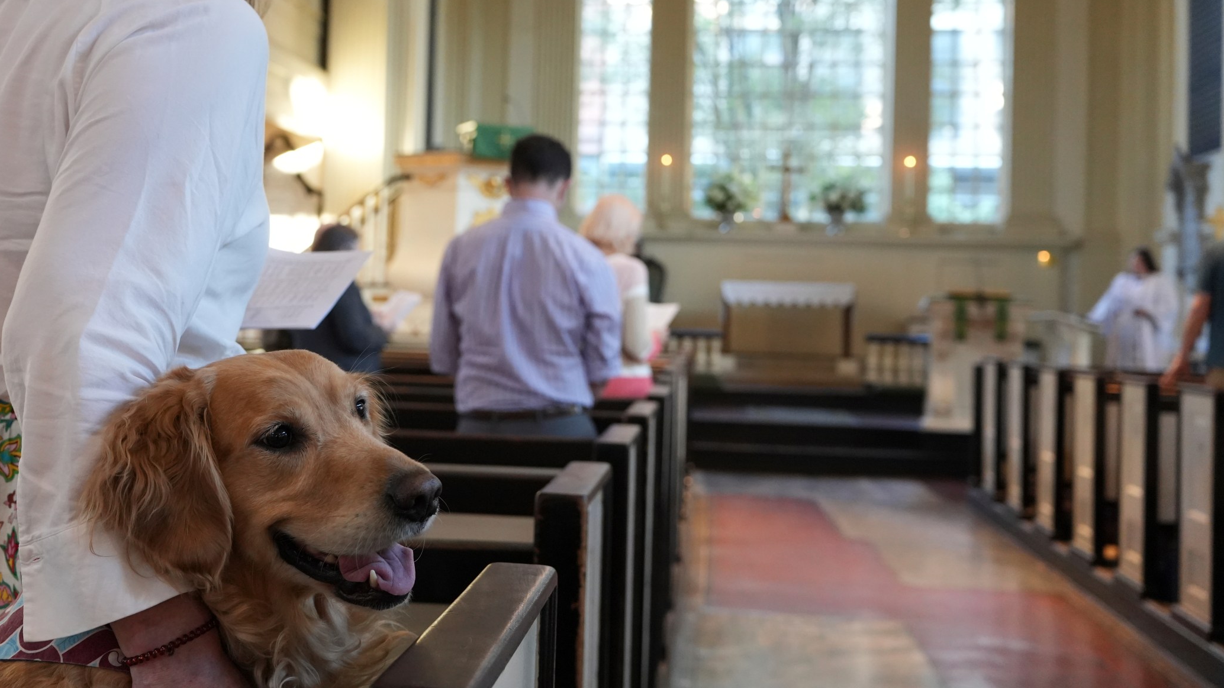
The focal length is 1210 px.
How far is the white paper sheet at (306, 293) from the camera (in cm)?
147.8
